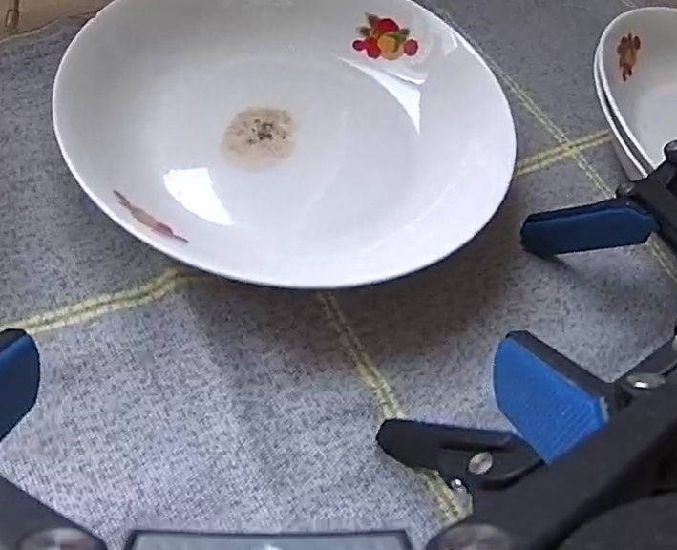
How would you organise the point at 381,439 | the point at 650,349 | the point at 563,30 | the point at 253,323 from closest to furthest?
the point at 381,439
the point at 253,323
the point at 650,349
the point at 563,30

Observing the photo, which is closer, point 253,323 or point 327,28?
point 253,323

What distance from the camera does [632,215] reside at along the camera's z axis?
0.24 m

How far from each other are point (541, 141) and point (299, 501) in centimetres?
20.3

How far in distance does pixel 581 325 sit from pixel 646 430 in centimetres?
19.2

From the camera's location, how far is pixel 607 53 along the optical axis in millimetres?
317

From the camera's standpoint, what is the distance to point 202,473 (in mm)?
211

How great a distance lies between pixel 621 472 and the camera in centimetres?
7.5

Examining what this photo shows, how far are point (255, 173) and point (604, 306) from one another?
0.15m

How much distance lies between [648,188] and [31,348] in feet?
0.68

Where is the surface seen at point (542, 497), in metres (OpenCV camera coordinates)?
(0.022, 0.024, 0.071)

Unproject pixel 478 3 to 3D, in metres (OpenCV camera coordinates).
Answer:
(0.083, -0.153, 0.383)

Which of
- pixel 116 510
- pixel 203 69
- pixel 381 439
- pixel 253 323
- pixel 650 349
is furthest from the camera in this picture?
pixel 203 69

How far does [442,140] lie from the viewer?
292 millimetres

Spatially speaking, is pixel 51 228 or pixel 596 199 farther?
pixel 596 199

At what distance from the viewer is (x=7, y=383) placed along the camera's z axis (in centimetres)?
11.7

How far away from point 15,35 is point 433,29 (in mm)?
200

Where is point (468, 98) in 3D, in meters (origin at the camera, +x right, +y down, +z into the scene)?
(0.056, -0.074, 0.293)

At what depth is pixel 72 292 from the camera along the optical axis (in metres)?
0.24

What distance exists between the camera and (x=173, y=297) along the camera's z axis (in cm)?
24.1

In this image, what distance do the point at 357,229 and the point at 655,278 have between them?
0.442 feet

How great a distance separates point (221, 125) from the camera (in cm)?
28.5

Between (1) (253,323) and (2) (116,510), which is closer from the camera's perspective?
(2) (116,510)
